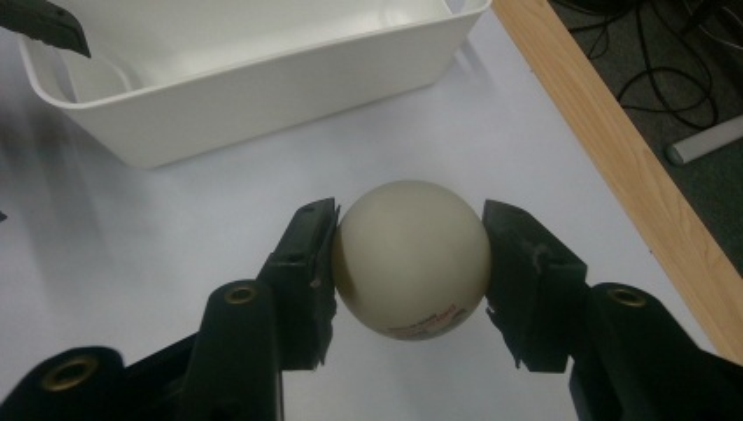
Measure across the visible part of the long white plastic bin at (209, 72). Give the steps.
Real span ≈ 25.7 cm
Edge pixels: (32, 84), (424, 84)
Span in the image = 424 − 32 = 392 px
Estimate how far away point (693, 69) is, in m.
1.353
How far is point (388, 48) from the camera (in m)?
0.251
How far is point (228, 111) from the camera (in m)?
0.241
